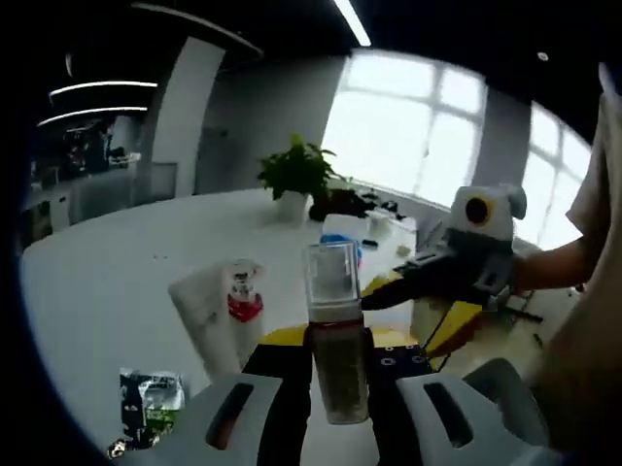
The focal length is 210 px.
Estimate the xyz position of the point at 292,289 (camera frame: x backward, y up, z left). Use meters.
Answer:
(-0.442, -0.114, 0.089)

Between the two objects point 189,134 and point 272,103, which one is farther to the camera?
point 272,103

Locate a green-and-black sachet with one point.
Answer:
[152, 397]

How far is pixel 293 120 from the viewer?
7.203 feet

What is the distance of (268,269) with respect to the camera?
1.628 feet

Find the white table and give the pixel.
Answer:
[97, 291]

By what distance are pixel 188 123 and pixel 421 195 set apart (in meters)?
2.919

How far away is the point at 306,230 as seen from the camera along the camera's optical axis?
0.817m

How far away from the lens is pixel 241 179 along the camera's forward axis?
260.9 cm

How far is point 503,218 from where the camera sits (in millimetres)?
134

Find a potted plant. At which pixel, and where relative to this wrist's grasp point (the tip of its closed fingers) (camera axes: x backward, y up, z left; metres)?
(296, 172), offset (-0.709, 0.332, 0.146)

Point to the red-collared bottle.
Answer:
(244, 299)

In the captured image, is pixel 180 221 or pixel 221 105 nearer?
pixel 180 221

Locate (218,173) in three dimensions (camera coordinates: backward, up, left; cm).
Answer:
(-270.3, 100.5, 175.0)

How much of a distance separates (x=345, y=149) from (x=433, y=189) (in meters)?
1.067

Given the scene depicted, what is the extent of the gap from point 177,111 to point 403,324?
9.348 ft

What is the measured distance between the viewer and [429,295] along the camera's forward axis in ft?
0.543

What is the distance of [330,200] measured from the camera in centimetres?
97.5

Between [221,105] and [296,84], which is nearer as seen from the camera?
[296,84]

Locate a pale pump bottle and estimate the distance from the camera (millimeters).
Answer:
[334,354], 95 millimeters

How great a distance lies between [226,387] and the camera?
0.166 feet

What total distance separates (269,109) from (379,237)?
237.3cm

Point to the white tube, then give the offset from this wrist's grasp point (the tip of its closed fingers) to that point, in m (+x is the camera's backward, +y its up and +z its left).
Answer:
(199, 316), offset (-0.006, -0.012, 0.102)
